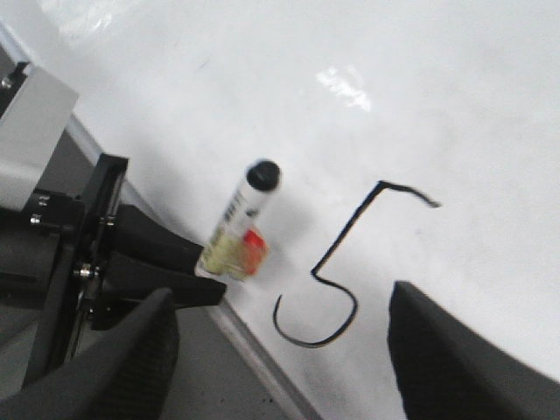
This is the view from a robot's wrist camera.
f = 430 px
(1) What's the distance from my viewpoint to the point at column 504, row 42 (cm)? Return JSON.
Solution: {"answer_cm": 20.0}
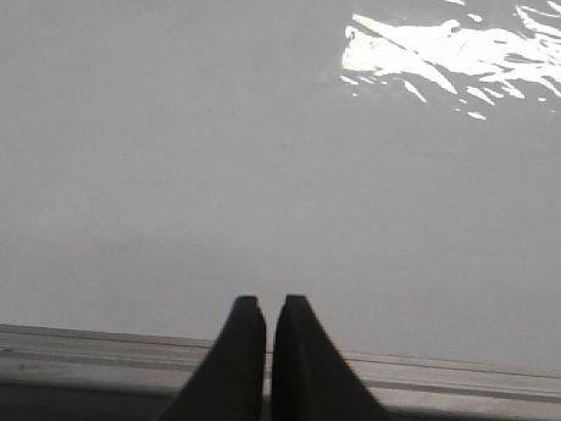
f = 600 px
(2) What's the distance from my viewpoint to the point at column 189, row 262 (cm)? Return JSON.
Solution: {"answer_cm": 22.6}
